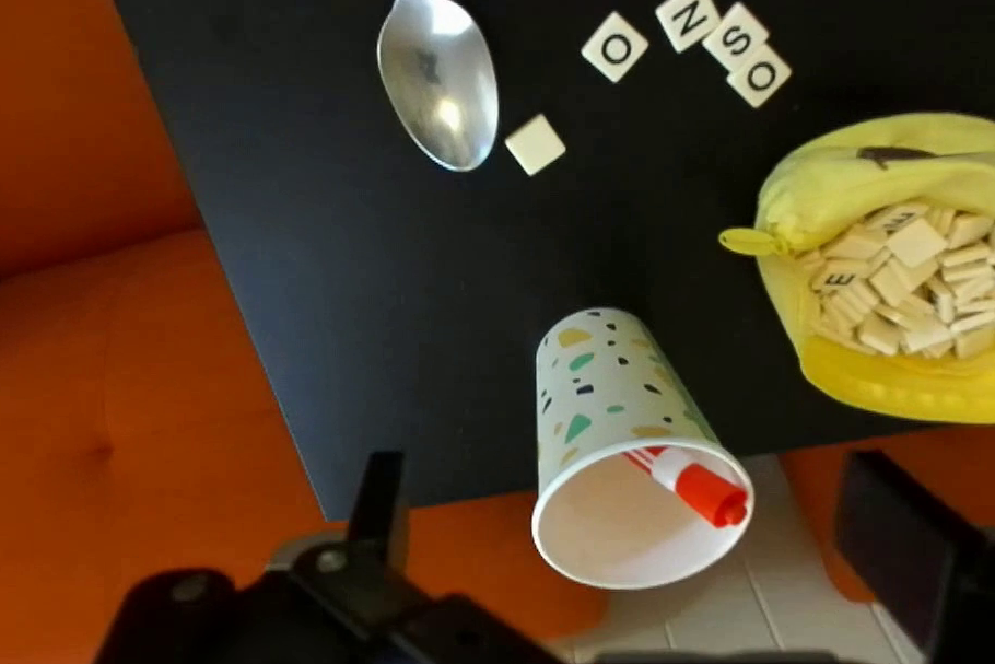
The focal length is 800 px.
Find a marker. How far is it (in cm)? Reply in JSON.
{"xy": [701, 487], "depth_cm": 30.9}
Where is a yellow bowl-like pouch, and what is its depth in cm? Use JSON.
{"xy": [931, 402], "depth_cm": 37.9}
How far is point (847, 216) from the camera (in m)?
0.305
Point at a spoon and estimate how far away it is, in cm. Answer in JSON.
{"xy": [440, 85], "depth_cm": 30.4}
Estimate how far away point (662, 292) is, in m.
0.382
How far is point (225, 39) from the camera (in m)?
0.300
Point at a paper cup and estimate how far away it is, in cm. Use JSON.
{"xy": [606, 402], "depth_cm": 31.2}
